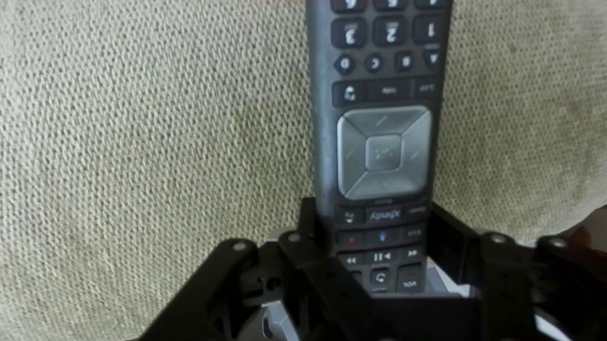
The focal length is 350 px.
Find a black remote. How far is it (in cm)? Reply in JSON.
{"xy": [378, 39], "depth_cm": 11.5}
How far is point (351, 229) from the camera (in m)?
0.139
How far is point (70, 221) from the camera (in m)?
0.176
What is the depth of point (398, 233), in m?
0.142
